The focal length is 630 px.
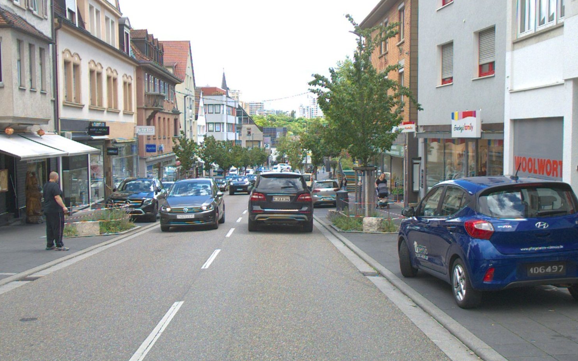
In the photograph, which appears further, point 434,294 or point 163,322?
point 434,294

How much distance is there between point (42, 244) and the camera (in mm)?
15552

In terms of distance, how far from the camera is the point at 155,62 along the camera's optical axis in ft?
163

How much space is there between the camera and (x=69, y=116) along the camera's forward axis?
92.8 ft

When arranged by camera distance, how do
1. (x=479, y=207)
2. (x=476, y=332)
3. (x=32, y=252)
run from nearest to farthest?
(x=476, y=332)
(x=479, y=207)
(x=32, y=252)

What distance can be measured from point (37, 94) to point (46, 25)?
15.6 ft

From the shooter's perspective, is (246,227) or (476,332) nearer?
(476,332)

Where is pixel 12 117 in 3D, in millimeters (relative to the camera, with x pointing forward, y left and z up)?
(19845, 8669, 1898)

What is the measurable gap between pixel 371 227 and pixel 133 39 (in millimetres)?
35785

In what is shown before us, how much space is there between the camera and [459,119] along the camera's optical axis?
21233 mm

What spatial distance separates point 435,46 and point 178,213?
39.7 feet

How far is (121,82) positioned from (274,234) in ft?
79.9

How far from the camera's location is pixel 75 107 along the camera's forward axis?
95.9 ft

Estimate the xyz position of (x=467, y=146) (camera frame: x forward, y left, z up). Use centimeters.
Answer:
(2185, -615, 113)

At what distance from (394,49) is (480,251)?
27.6m

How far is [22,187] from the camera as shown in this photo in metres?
22.4

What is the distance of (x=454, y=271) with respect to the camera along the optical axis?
7.81 meters

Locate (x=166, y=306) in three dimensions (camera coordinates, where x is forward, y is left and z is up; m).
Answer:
(7.57, 1.46, -1.44)

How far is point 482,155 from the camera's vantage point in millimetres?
24184

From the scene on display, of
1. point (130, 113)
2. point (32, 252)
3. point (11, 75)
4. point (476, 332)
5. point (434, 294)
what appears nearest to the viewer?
point (476, 332)

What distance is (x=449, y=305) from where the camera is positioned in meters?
7.68

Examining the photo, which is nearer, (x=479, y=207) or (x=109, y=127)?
(x=479, y=207)

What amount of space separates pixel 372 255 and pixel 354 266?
1.49 meters
